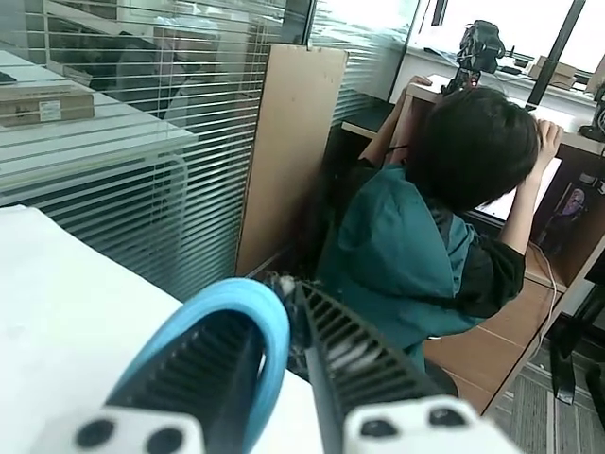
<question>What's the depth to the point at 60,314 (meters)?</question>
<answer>About 0.477 meters.</answer>
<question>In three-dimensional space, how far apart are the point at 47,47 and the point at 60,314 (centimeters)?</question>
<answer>Roughly 44.4 centimeters in a straight line.</answer>
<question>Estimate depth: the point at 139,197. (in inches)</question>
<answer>Approximately 37.4 inches.</answer>
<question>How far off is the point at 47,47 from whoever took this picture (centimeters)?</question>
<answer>Depth: 66.8 centimeters.</answer>
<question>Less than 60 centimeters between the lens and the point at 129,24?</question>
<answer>nope</answer>
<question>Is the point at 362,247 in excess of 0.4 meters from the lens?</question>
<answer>yep</answer>
